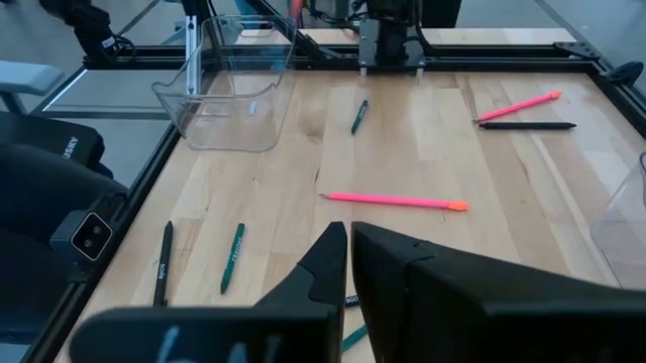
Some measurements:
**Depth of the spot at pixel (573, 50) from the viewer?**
about 25 inches

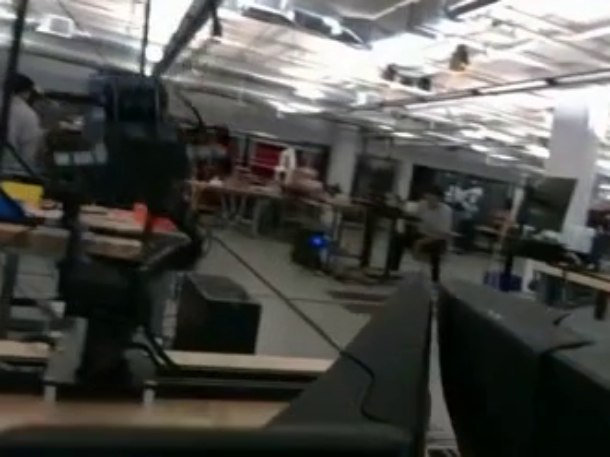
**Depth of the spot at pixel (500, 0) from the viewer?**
about 162 inches

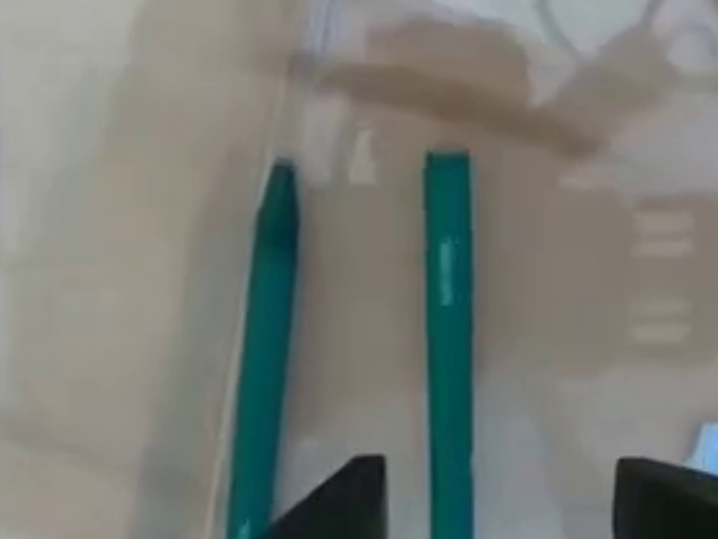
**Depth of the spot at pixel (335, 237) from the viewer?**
about 6 inches

